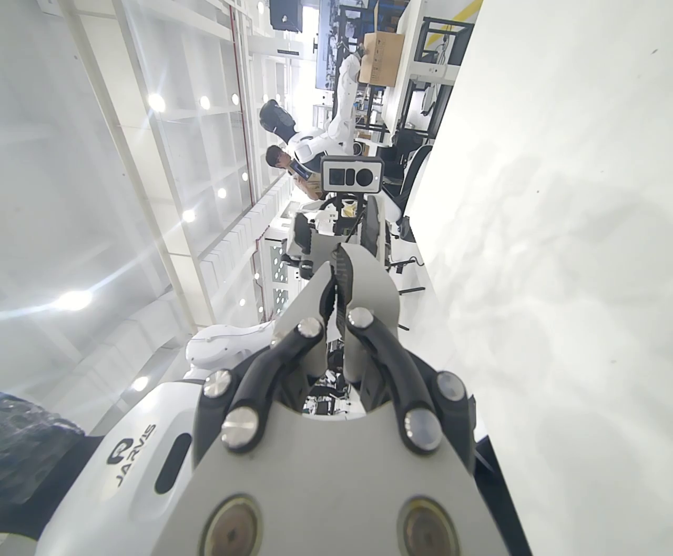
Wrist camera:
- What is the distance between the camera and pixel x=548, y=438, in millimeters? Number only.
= 164
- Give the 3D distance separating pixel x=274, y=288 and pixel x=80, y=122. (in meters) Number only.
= 3.865
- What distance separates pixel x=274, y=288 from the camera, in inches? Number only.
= 218.2
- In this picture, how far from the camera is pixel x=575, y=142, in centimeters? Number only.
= 17.6
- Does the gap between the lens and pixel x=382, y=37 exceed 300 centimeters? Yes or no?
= No.
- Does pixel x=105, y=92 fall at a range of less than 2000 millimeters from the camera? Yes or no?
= No.
